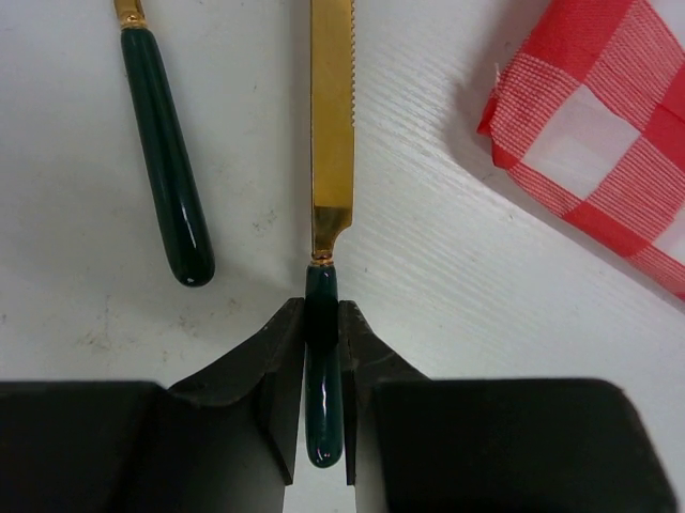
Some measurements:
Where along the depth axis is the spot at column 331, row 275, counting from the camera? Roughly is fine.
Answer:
140mm
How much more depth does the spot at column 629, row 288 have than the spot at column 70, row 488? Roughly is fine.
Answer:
148mm
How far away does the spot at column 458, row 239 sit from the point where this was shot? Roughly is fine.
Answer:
160mm
